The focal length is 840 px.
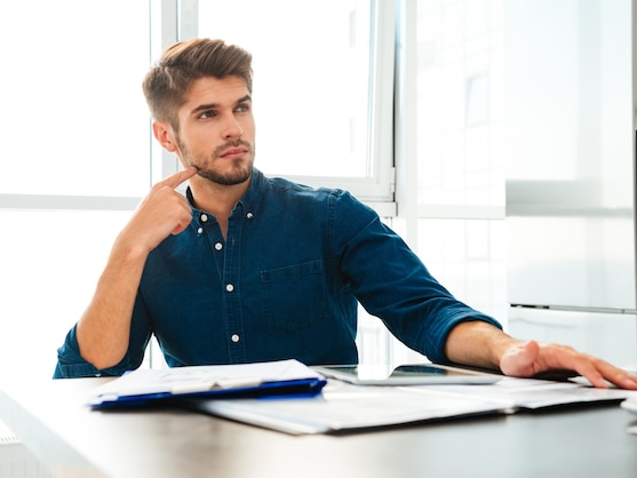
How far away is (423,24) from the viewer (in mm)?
3454

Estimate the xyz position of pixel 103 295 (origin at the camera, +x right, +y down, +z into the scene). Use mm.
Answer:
(-389, 102, 1526)

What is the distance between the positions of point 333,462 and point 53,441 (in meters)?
0.29

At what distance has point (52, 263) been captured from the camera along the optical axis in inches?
111

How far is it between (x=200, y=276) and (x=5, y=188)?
134cm

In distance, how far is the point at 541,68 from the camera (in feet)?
9.50

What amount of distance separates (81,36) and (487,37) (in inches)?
64.9

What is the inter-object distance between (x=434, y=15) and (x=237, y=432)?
303 centimetres

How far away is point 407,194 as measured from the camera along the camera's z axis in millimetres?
3336

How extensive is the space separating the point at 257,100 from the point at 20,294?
1.12m

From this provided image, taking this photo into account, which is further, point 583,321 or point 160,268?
point 583,321

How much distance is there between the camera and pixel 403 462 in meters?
0.58

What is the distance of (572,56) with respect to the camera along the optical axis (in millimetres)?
2765

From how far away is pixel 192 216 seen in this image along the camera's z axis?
176cm

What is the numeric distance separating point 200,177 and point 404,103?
162cm

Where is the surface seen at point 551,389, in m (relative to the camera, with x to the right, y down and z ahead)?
(0.25, 0.16, 0.92)

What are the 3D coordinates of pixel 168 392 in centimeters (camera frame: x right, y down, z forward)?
(-15, 15, 85)

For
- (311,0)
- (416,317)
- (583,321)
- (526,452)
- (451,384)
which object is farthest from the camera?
(311,0)

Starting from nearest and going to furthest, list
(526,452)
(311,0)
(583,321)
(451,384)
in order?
1. (526,452)
2. (451,384)
3. (583,321)
4. (311,0)

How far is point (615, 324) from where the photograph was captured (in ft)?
8.50

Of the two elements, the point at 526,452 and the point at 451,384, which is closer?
the point at 526,452

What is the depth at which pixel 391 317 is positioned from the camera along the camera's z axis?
5.05 ft

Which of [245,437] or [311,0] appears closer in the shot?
[245,437]
